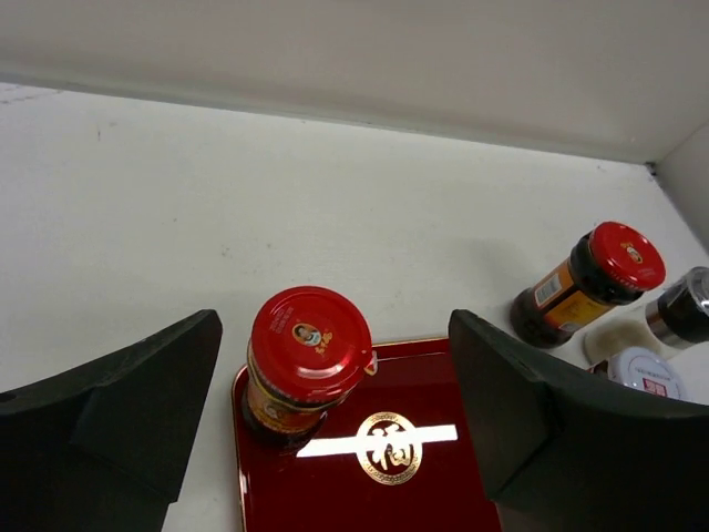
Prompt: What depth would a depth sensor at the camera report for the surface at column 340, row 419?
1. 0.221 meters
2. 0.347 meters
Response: 2

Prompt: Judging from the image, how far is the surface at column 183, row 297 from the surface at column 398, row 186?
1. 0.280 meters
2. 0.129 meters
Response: 1

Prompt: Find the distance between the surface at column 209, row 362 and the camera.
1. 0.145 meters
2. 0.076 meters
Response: 1

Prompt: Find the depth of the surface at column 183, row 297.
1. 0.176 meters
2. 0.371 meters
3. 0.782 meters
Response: 2

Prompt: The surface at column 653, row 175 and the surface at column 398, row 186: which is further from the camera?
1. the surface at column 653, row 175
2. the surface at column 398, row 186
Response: 1

